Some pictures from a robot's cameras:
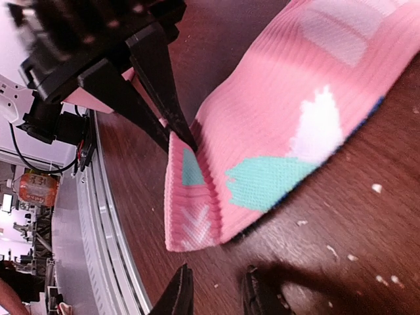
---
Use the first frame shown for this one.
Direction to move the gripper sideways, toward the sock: right.
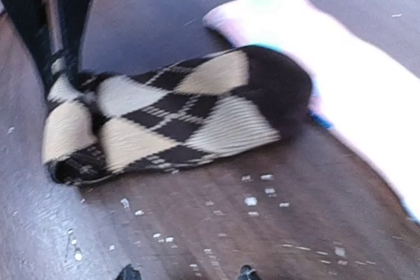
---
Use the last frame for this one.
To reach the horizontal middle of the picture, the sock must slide left.
